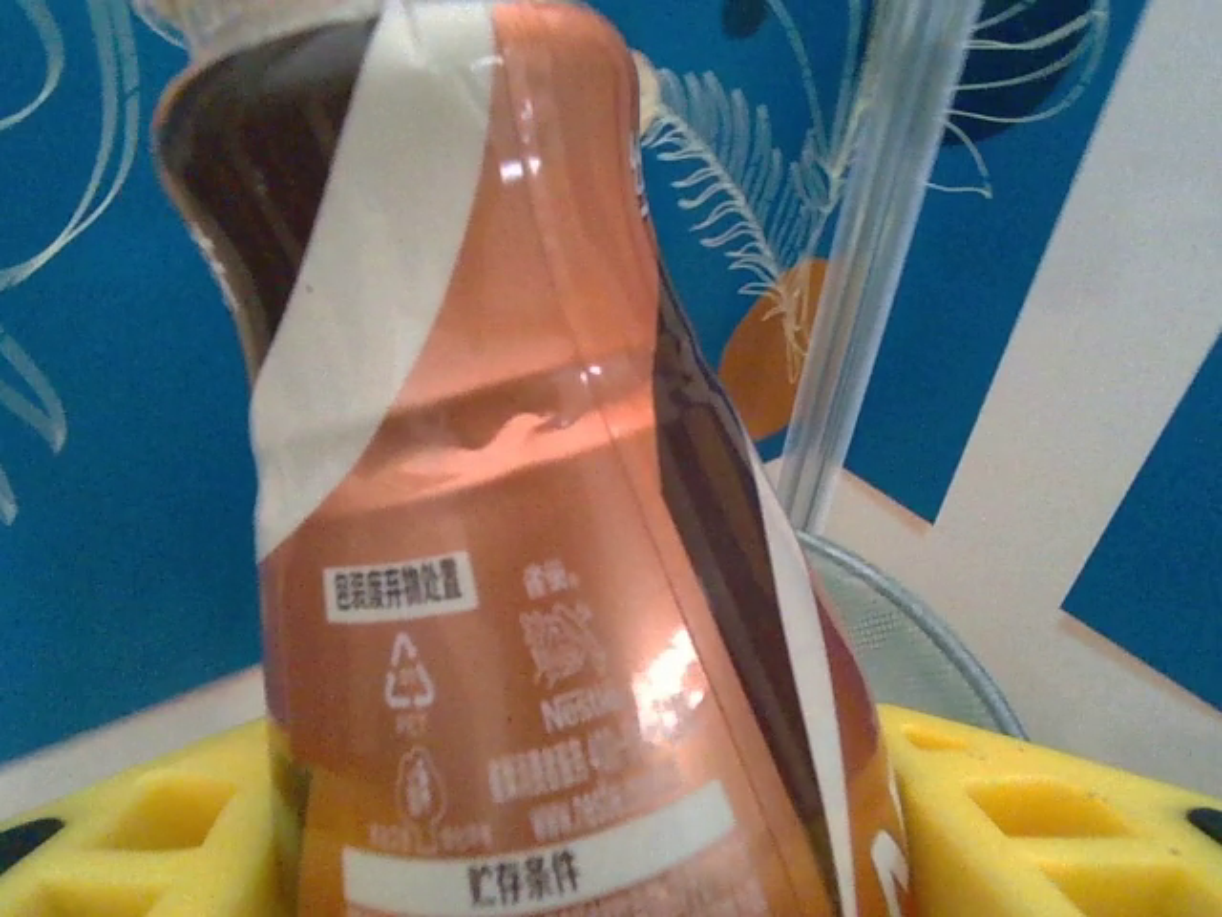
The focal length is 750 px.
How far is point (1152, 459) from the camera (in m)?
0.475
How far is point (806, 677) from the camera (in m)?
0.063
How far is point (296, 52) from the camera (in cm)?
6.1
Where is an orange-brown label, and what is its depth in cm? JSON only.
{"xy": [497, 554], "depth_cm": 5.8}
